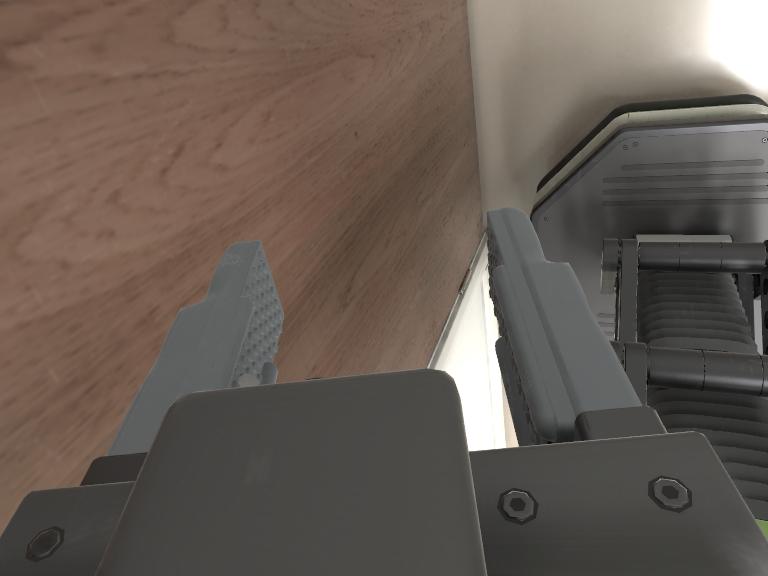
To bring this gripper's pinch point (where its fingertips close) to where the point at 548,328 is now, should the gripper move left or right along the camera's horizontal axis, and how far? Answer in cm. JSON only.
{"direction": "right", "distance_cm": 3.3}

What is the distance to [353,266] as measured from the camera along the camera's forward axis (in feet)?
2.086

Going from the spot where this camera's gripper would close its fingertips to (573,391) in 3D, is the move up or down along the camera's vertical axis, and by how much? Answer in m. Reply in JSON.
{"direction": "down", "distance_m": 0.024}

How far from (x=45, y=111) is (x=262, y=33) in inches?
8.78

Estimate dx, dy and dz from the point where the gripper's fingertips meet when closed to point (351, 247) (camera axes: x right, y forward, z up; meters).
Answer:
(-0.036, 0.471, 0.041)

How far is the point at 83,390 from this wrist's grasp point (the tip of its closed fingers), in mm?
233

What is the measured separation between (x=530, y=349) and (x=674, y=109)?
107.9cm

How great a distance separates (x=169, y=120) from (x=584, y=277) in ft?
2.921

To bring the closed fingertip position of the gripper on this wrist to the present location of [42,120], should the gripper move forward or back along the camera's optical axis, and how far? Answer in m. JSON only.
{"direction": "forward", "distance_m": 0.119}

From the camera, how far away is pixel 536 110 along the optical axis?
1165 mm

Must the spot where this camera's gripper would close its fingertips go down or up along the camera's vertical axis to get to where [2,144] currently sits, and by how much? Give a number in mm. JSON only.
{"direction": "up", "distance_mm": 62}

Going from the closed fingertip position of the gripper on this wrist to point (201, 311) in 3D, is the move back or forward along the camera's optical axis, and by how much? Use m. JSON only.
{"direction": "back", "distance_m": 0.032}

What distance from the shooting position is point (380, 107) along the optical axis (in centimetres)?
69.4

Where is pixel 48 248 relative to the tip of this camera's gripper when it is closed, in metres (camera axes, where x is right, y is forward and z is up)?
(-0.174, 0.125, 0.014)

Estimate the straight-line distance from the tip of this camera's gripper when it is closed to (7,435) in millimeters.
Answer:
228

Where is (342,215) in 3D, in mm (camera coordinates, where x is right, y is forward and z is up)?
(-46, 604, 81)

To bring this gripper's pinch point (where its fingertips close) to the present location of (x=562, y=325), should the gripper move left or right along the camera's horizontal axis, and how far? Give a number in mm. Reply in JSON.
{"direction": "right", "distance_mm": 36}

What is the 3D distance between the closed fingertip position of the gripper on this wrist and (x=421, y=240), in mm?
723

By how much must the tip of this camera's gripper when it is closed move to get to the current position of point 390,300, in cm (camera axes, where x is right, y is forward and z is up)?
(1.1, 59.6, -2.4)

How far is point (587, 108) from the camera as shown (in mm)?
1129
